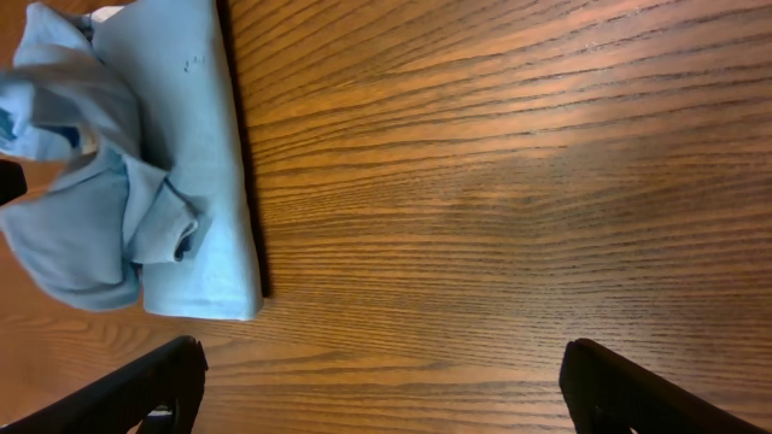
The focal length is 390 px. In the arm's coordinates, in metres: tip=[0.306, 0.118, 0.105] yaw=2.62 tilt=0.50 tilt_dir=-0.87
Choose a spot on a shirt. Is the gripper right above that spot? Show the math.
Shirt: pixel (144, 181)
Where the gripper would land: (489, 232)
Error right in the picture ≈ -0.200 m
Error up in the picture ≈ 0.017 m
Picture right, in the arm's axes = (cos(yaw), sin(yaw)) = (cos(2.62), sin(2.62)) = (-0.867, 0.498)
Picture up, in the arm's axes = (-sin(yaw), cos(yaw)) = (-0.498, -0.867)
Move = error right · picture right + error up · picture up = -0.200 · (-0.867, 0.498) + 0.017 · (-0.498, -0.867) = (0.165, -0.114) m
Goal = tip + move = (0.306, 0.118) + (0.165, -0.114) = (0.471, 0.004) m
Length of the move = √(0.165² + (-0.114)²) = 0.201 m
Lined up (within 0.02 m)? 0.201 ≥ 0.02, so no
